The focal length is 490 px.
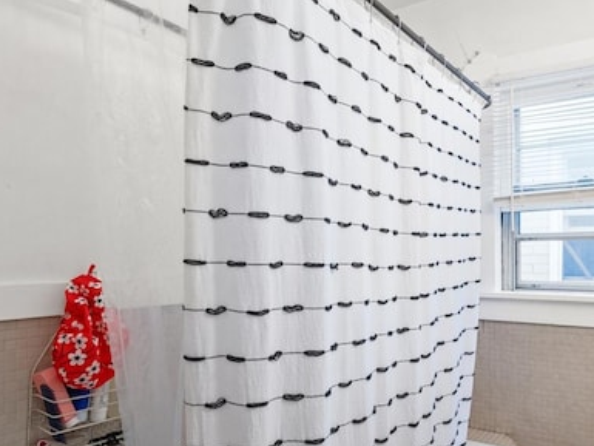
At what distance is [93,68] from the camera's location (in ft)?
3.75

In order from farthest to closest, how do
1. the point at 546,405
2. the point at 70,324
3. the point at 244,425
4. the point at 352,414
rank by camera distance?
the point at 546,405 → the point at 70,324 → the point at 352,414 → the point at 244,425

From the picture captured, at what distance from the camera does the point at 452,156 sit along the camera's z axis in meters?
1.71

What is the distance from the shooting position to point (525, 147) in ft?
7.14

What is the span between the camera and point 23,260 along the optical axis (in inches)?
55.0

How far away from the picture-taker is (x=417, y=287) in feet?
4.69

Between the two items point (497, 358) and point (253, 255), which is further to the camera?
point (497, 358)

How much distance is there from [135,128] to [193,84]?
23cm

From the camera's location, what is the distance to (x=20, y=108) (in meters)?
1.41

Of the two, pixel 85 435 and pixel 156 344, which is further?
pixel 85 435

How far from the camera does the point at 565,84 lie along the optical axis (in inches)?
81.0

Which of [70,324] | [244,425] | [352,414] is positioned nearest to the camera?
[244,425]

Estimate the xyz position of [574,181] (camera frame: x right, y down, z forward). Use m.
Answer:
(1.22, -0.18, 2.03)

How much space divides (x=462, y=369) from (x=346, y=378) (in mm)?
834

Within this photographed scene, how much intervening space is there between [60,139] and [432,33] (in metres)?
1.81

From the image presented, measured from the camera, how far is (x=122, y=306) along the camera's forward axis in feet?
3.50

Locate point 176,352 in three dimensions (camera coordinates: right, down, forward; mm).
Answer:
(-249, 276, 1070)

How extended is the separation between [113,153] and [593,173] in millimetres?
1873

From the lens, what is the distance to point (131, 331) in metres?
1.06

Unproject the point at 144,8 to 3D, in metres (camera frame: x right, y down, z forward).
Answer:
(-0.31, -0.45, 1.12)

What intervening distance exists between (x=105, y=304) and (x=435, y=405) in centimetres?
108

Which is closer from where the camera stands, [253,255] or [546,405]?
[253,255]

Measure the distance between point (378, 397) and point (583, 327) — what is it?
1193 millimetres
